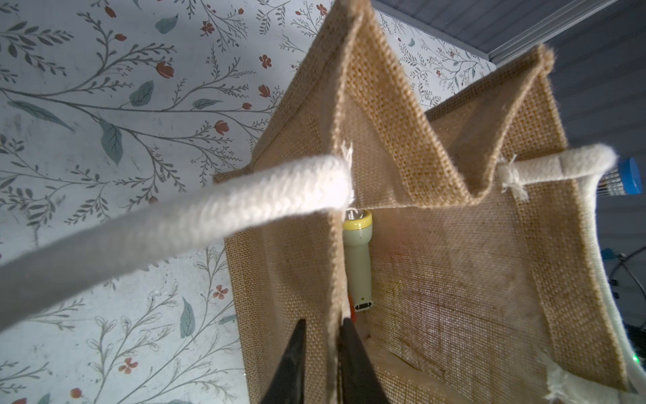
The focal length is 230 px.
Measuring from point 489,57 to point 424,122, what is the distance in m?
0.82

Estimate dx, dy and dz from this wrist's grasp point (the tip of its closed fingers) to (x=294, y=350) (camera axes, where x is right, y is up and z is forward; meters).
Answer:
(-0.009, 0.004, -0.020)

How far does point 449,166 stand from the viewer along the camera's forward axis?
0.09m

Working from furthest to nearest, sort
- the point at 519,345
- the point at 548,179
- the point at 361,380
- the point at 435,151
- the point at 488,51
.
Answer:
1. the point at 488,51
2. the point at 519,345
3. the point at 548,179
4. the point at 435,151
5. the point at 361,380

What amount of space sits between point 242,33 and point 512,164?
1.053 ft

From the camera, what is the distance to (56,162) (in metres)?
0.19

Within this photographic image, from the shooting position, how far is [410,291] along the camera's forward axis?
237mm

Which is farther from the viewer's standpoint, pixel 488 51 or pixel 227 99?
pixel 488 51

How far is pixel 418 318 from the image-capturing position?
0.23 metres

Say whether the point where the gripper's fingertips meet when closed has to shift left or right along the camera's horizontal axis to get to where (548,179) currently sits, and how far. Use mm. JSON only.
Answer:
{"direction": "right", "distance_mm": 119}

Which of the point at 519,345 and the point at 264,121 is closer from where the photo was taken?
the point at 519,345

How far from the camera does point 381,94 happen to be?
0.273ft

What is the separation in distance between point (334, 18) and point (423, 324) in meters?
0.25

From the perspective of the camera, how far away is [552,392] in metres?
0.14

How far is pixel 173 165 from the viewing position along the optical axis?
0.769 feet

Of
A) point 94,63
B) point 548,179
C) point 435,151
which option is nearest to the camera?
point 435,151

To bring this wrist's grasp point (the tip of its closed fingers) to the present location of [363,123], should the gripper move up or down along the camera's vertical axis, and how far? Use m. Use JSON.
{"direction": "up", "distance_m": 0.083}

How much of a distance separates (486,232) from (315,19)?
36.5 centimetres

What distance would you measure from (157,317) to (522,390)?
1.000 ft

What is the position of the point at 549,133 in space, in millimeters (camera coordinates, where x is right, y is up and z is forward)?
(116, 32, 114)

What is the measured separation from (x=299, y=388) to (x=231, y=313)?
0.687 feet

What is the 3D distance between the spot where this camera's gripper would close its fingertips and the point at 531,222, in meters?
0.14

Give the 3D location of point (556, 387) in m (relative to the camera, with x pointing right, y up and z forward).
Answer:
(0.145, -0.108, 0.139)

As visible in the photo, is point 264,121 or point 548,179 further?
point 264,121

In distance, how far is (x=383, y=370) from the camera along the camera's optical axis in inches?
8.82

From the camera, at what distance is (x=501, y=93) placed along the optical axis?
0.11 meters

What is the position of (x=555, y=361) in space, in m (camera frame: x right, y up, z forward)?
(0.150, -0.095, 0.144)
